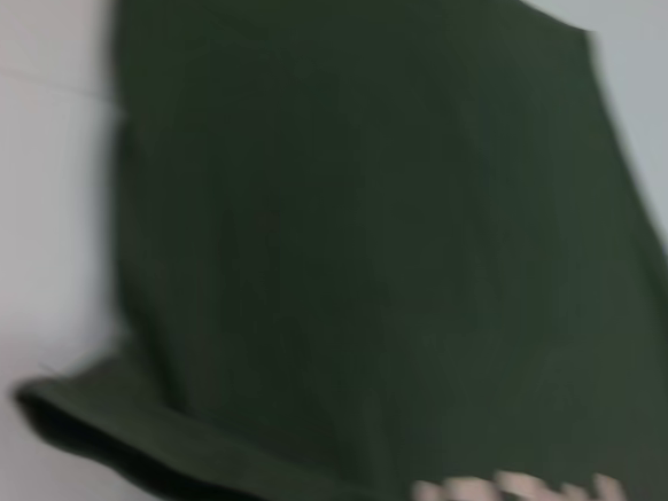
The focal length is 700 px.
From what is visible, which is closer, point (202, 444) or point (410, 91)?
point (202, 444)

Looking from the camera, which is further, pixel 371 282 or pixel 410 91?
pixel 410 91

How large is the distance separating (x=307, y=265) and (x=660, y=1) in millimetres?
753

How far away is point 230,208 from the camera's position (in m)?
0.365

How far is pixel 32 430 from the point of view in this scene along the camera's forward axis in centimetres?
26.5

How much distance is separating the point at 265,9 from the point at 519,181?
8.93 inches

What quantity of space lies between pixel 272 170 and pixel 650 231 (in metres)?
0.379

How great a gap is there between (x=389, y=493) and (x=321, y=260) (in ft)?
0.411

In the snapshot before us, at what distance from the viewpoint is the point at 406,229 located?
0.439 meters

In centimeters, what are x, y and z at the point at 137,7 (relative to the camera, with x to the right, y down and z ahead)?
(-11.2, -13.9, 39.8)

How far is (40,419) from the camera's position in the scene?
268 millimetres

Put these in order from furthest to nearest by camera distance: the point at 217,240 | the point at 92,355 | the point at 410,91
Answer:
the point at 410,91 > the point at 217,240 > the point at 92,355

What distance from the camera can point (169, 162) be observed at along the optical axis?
35.6cm

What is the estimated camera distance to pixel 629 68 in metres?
0.755

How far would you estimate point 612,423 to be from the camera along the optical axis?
18.47 inches

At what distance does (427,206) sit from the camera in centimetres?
46.1

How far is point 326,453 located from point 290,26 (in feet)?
0.933

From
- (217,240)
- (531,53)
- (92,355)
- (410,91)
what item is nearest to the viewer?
(92,355)

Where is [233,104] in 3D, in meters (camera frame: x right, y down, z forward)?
(-0.058, -0.085, 0.404)

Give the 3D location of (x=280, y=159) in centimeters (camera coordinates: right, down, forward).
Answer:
(-3.1, -5.3, 40.5)

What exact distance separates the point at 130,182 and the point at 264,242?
74 mm

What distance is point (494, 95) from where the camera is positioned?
57.3 cm

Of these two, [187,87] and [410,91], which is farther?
[410,91]
